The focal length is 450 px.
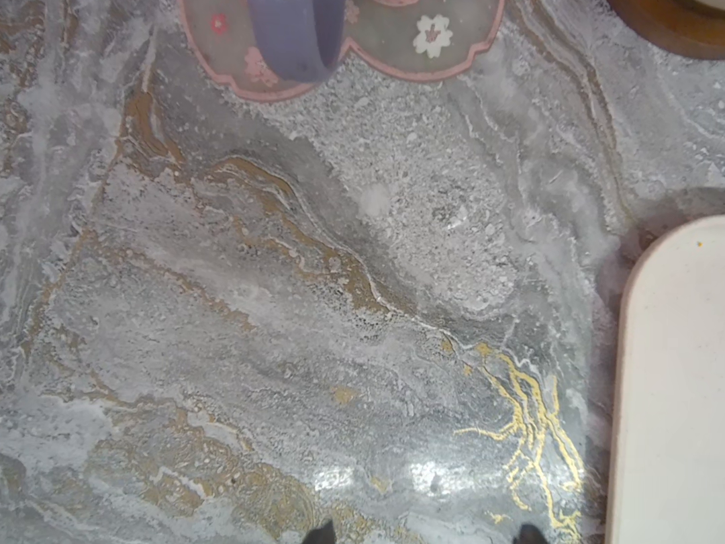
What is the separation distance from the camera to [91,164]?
0.637 ft

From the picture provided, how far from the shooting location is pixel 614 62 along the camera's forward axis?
6.45 inches

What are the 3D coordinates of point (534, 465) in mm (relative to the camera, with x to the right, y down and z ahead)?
(73, 76, 180)

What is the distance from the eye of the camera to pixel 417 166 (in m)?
0.177

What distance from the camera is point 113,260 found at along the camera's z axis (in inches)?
7.73

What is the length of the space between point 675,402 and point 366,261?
0.137m

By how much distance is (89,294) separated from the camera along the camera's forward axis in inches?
7.83

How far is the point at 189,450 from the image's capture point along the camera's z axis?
7.84 inches

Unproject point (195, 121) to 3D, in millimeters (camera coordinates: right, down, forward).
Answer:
(-62, -54, 187)

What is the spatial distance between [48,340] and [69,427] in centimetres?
3.5

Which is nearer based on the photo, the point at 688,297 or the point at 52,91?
the point at 688,297

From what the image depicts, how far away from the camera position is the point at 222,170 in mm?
187

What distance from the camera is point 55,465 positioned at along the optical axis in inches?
8.16

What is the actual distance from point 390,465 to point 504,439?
0.161ft

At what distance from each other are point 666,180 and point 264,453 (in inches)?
7.62

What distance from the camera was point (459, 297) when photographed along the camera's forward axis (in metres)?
0.179

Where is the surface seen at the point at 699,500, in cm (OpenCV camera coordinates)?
(14.2, 9.0, 16.9)

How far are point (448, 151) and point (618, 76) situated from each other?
70 mm

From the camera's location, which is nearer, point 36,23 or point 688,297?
point 688,297

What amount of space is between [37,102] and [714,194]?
0.869 ft
